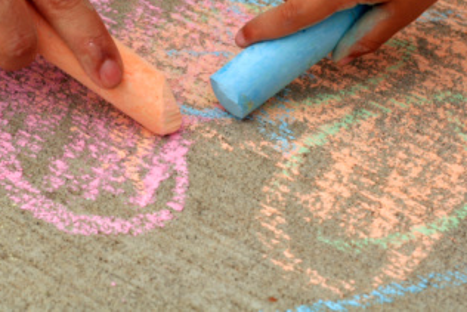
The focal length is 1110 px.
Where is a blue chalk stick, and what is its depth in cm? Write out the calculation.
Position in the image: (277, 62)
Opposite edges: (219, 99), (367, 8)
Size in the image = √((367 - 219)² + (99 - 8)²) = 174 px
True size ≈ 8.0 cm
Depth = focal length · true size / size in the image = 1110 · 8.0 / 174 = 51.0 cm
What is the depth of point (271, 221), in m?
0.491
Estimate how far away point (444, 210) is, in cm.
49.7
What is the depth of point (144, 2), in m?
0.578
